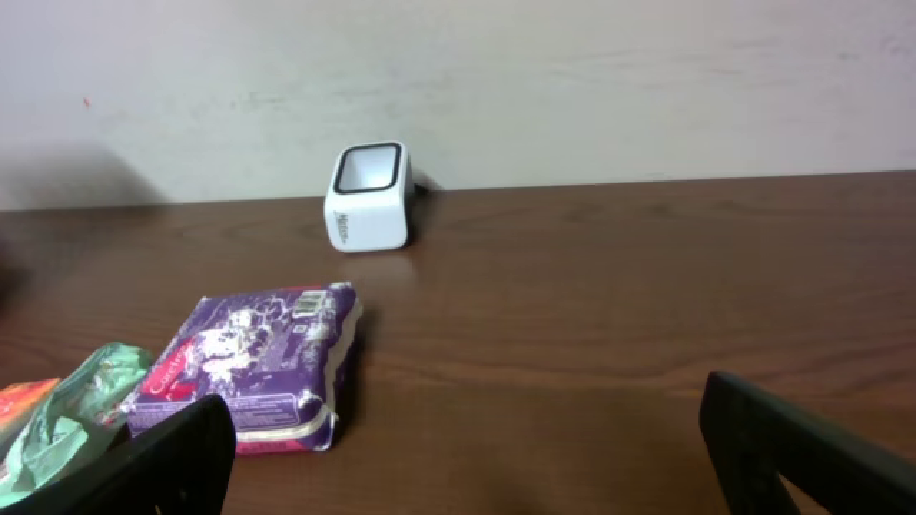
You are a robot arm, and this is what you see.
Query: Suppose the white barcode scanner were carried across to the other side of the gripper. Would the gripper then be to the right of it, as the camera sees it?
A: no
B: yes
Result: A
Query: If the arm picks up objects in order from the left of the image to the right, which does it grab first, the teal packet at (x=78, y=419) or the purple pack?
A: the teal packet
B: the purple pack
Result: A
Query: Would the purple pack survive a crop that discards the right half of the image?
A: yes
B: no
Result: A
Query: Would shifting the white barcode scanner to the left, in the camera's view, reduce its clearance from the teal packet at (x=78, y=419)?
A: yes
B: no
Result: A
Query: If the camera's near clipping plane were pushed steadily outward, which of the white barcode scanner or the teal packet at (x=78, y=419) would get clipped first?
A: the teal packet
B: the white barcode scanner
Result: A
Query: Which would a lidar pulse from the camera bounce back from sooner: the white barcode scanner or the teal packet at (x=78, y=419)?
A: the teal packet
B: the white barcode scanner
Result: A
